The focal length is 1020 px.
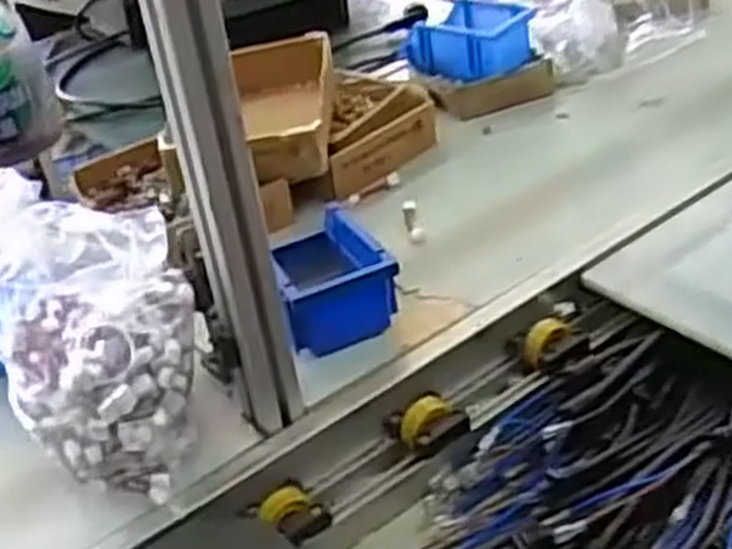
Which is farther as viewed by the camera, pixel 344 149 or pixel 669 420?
pixel 344 149

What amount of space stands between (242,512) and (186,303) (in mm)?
169

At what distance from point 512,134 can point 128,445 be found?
0.679 m

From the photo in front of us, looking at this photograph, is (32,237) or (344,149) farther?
(344,149)

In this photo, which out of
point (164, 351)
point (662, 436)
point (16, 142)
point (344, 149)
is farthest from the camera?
point (344, 149)

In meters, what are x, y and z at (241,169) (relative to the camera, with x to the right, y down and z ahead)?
(-0.086, -0.072, 0.702)

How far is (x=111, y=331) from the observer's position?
28.89 inches

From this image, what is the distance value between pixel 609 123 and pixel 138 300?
0.734m

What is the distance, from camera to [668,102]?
1239mm

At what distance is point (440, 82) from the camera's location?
1274 millimetres

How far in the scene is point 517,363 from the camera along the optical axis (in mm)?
930

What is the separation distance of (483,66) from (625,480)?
620 mm

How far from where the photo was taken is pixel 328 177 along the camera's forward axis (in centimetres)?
110.9

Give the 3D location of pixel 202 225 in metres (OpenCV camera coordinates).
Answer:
(-0.116, -0.035, 0.718)

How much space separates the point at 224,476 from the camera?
792 mm

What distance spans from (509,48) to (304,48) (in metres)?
0.256

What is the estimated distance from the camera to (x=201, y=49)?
0.651 m

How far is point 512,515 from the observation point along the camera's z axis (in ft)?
2.596

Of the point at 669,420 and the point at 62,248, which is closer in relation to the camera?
the point at 62,248

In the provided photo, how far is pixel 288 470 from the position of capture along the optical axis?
817mm

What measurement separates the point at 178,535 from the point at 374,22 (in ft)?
3.457

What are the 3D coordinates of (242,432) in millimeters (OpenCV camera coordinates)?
(-105, 134, 863)

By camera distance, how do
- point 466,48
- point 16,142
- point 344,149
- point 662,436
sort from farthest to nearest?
point 466,48, point 344,149, point 662,436, point 16,142
